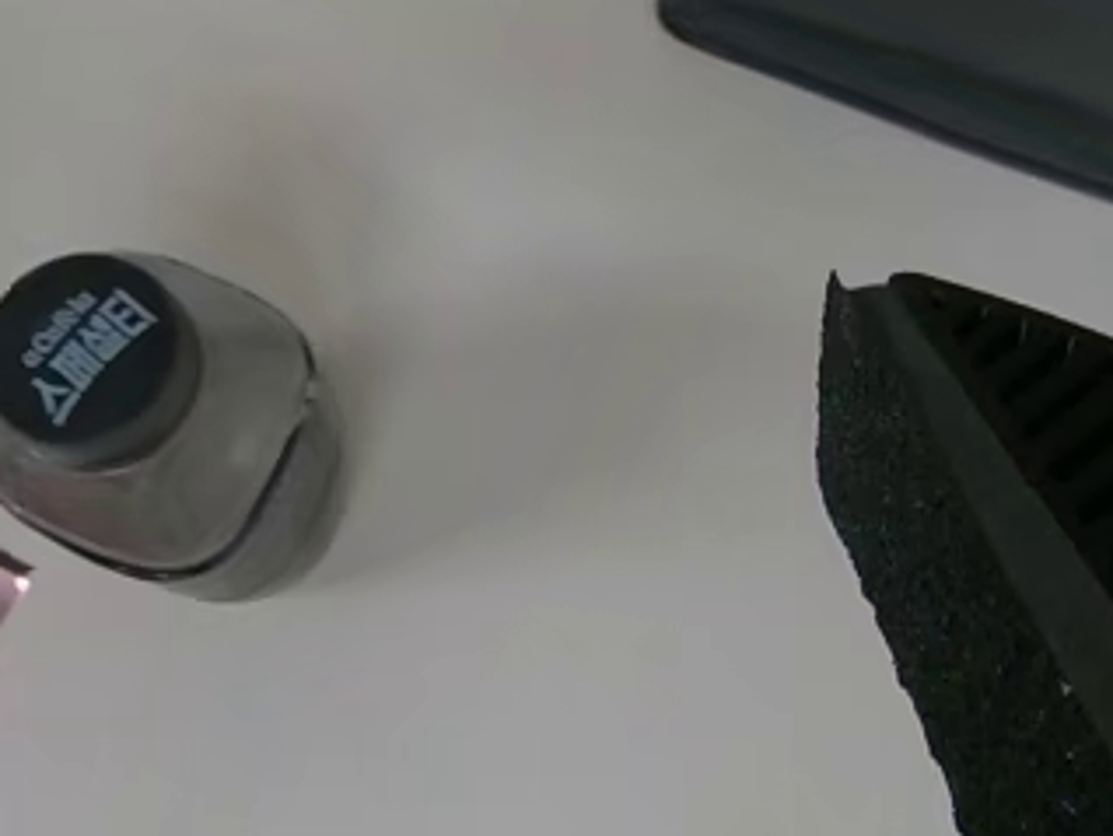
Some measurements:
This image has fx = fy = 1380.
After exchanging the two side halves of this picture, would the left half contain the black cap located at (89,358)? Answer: no
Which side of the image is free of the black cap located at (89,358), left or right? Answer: right
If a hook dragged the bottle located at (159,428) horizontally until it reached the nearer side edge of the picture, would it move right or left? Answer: left
